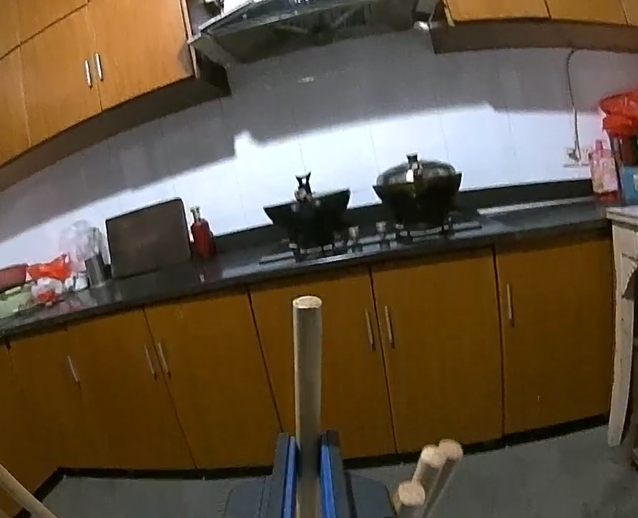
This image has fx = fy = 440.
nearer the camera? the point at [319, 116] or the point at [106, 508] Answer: The point at [106, 508].
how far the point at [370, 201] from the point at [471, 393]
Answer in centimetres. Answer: 88 centimetres.
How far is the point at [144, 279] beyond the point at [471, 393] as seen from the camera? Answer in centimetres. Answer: 39 centimetres.
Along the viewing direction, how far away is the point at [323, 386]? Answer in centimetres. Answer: 138 centimetres.
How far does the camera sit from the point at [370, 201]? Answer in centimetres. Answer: 183 centimetres.
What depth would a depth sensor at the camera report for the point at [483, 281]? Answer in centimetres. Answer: 126 centimetres.
